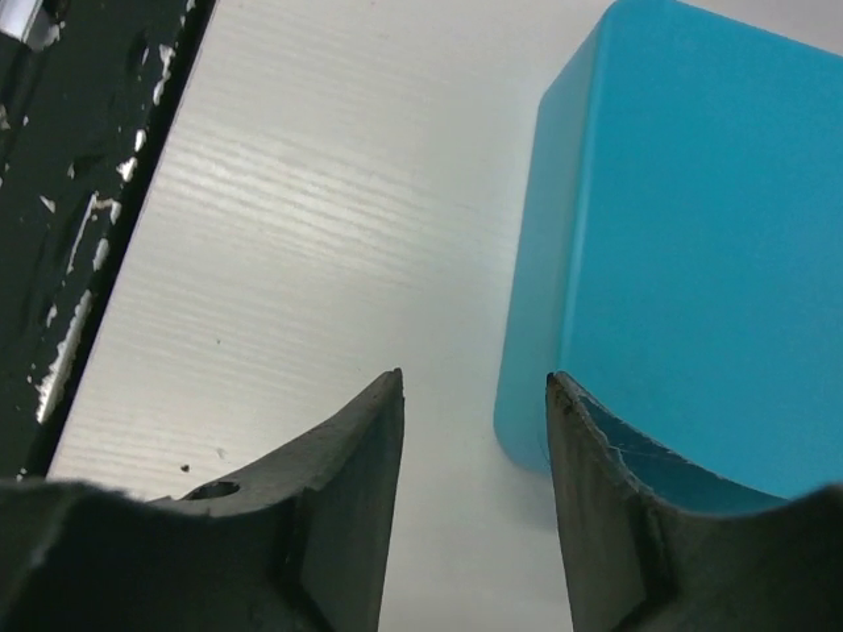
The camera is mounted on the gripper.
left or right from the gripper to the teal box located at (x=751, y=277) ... right
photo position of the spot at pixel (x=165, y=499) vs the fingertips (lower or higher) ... lower
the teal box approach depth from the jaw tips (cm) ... 5.9
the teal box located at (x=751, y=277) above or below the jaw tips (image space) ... above
